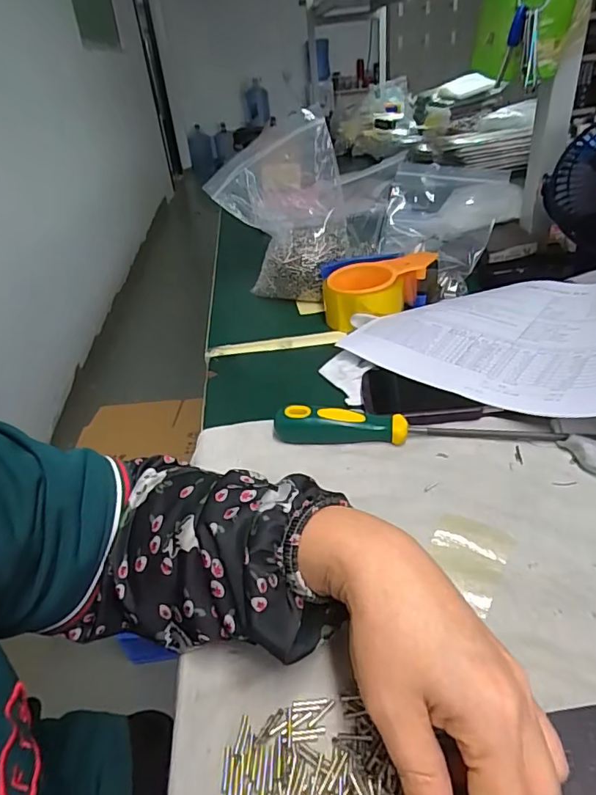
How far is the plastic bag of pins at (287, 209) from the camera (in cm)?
66.7
